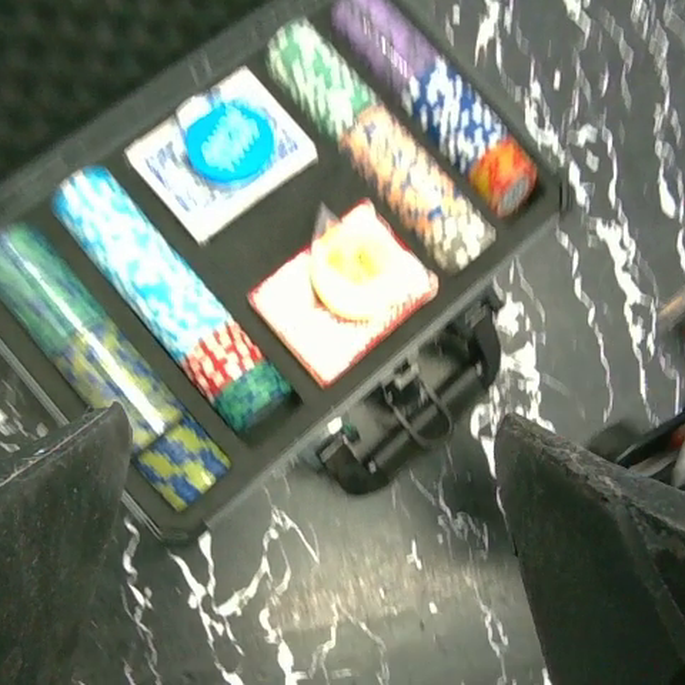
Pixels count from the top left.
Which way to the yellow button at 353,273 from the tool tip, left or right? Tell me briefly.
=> Right for the yellow button at 353,273.
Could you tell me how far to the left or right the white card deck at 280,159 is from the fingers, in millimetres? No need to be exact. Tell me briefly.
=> From here, 19 millimetres to the left.
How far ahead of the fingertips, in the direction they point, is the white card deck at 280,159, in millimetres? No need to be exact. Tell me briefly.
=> Roughly 233 millimetres ahead of the tips.
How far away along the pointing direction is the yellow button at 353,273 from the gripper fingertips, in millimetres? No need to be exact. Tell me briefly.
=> 165 millimetres in the pointing direction.
